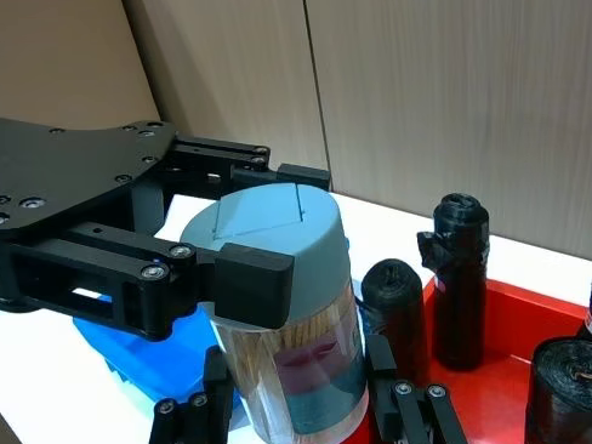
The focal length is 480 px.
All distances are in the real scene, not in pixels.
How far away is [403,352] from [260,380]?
18.7cm

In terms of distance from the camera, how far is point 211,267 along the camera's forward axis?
0.419 feet

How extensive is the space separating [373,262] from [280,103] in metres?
0.289

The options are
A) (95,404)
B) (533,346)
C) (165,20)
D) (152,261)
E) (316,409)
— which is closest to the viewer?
(152,261)

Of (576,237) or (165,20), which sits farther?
(165,20)

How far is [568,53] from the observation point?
435 millimetres

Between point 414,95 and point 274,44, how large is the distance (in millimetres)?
224

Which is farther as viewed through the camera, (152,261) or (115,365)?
(115,365)

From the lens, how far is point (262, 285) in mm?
110

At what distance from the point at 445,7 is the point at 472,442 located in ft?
1.338

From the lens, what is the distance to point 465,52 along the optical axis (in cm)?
49.9

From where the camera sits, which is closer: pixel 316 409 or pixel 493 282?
pixel 316 409

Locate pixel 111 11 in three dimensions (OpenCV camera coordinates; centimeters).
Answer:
(-31.9, -36.4, 80.5)

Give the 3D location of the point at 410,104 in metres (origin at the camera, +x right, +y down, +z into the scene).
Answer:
(0.138, -0.141, 0.574)

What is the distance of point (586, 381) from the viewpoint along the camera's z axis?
0.219 m

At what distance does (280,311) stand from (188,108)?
0.834 metres

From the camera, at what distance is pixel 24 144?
0.155 metres

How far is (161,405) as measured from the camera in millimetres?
139

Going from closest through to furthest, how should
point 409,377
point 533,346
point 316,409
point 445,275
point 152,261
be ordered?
point 152,261 → point 316,409 → point 409,377 → point 445,275 → point 533,346

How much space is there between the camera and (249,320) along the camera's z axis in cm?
12.1

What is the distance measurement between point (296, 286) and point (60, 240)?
0.060m

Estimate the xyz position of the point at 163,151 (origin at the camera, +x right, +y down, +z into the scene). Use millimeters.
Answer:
(-45, -24, 162)

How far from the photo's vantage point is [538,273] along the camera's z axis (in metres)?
0.524
